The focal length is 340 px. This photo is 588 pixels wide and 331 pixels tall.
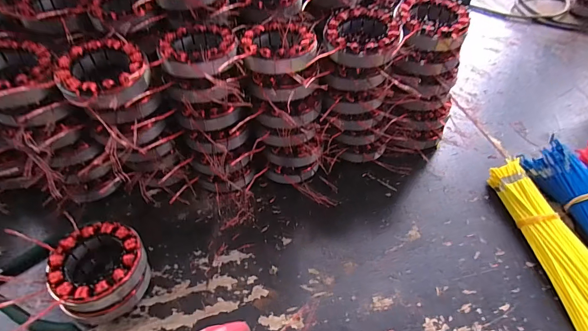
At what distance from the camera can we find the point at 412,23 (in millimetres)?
395

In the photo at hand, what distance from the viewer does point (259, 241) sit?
1.383ft

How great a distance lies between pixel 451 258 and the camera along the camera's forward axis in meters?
0.410

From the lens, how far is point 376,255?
411mm

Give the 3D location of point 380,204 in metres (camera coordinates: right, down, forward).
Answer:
(0.116, 0.053, 0.463)

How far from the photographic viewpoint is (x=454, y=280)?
0.391 meters

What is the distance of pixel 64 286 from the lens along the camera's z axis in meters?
0.315

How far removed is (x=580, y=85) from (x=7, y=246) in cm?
94.5

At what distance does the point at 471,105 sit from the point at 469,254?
0.969 feet

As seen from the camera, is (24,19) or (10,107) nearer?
(10,107)

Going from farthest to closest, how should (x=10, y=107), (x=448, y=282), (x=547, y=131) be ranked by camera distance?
(x=547, y=131)
(x=448, y=282)
(x=10, y=107)

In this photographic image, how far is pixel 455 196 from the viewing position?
0.471 metres

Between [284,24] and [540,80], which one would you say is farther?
[540,80]

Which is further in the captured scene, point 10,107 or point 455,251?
point 455,251

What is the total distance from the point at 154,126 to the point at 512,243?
0.454 meters

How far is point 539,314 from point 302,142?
12.57 inches

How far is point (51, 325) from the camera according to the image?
346mm

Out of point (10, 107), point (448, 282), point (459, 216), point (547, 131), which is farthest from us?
point (547, 131)

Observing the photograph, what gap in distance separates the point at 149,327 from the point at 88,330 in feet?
0.203

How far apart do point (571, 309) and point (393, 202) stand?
21.4 centimetres

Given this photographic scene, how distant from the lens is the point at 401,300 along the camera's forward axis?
0.373m

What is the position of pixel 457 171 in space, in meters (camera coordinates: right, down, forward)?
(0.238, 0.009, 0.500)

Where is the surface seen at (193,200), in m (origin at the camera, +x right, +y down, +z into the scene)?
(-0.137, 0.047, 0.464)
